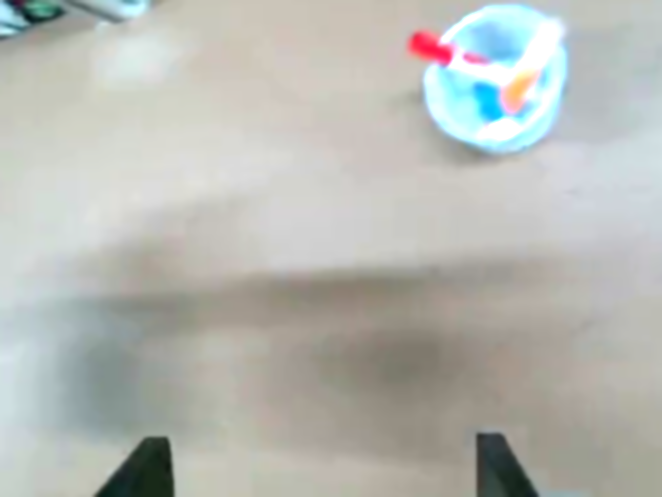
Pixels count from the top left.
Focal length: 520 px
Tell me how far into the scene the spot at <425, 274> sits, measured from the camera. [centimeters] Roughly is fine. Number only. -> 48
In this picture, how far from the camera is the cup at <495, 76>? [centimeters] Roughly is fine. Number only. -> 37
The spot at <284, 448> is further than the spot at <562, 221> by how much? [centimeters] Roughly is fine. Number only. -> 14
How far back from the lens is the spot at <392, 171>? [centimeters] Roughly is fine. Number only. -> 49
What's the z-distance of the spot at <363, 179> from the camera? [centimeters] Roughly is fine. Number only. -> 50
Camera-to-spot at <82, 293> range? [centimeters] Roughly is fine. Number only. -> 69
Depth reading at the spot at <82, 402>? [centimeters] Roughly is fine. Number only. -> 71
